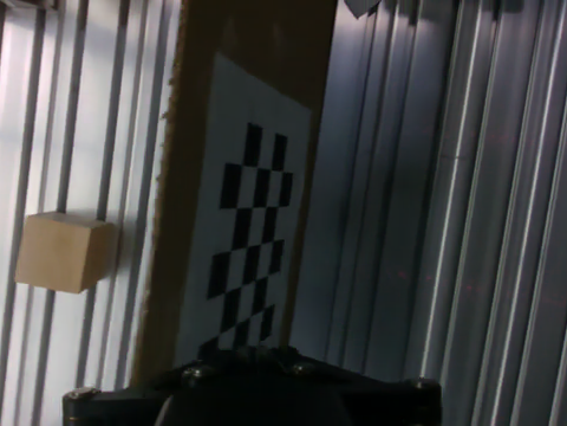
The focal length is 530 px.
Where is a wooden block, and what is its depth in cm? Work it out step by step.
Location: (67, 241)
Endpoints: (21, 244), (109, 262)
Size in the image = √((109 − 21)² + (262 − 244)²) = 90 px
True size ≈ 8.6 cm
Distance = focal length × true size / size in the image = 530 × 8.6 / 90 = 50.6 cm
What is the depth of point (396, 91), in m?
0.523
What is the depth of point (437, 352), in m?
0.540
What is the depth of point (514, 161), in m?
0.527
